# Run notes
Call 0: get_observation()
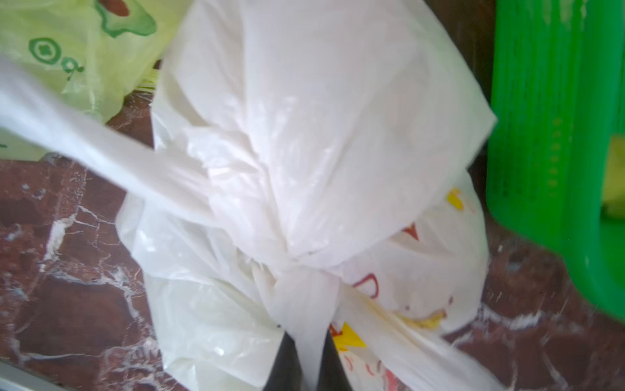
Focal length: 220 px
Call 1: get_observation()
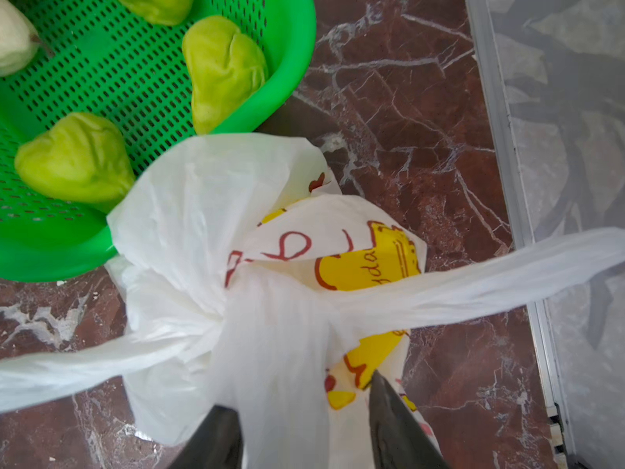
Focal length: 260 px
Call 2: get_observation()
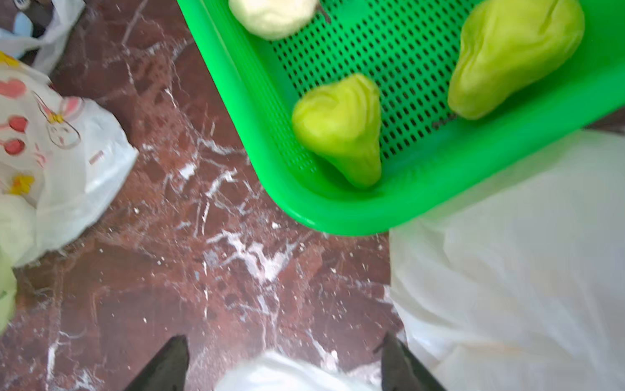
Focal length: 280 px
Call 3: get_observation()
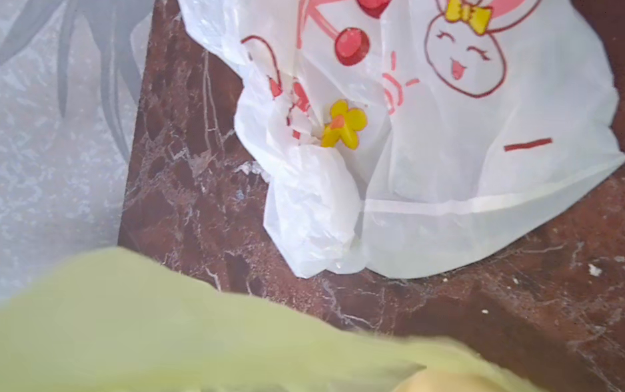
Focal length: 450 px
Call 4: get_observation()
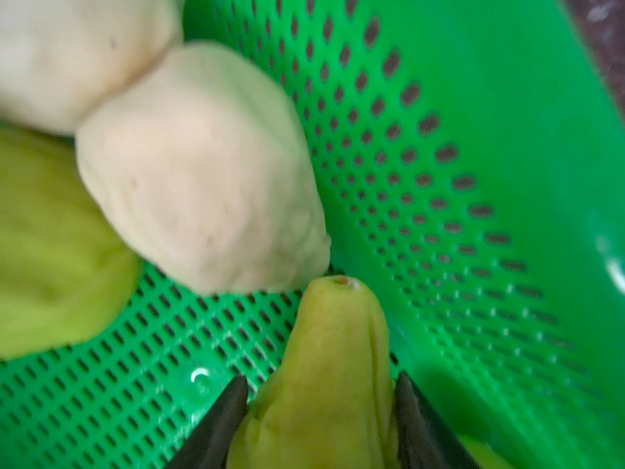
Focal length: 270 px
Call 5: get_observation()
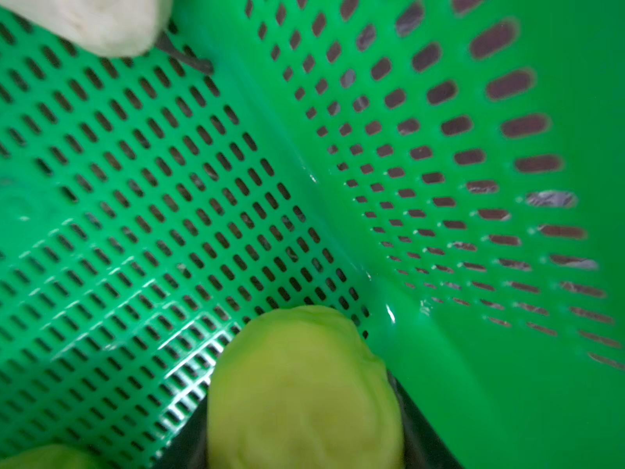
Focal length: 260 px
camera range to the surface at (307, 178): 114 mm
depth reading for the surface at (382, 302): 131 mm
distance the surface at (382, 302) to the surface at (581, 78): 105 mm
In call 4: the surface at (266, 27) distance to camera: 89 mm
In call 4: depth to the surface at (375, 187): 93 mm
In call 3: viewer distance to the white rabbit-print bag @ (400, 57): 250 mm
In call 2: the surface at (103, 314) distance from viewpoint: 300 mm
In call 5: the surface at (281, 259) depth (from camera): 118 mm
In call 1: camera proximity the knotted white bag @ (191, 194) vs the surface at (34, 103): The knotted white bag @ (191, 194)
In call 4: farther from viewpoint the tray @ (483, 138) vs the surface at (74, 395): The surface at (74, 395)
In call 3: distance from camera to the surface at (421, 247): 253 mm
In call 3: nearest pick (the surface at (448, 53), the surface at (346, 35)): The surface at (448, 53)
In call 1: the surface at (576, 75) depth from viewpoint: 274 mm
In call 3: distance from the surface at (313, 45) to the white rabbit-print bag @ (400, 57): 49 mm
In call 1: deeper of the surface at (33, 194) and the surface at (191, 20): The surface at (191, 20)
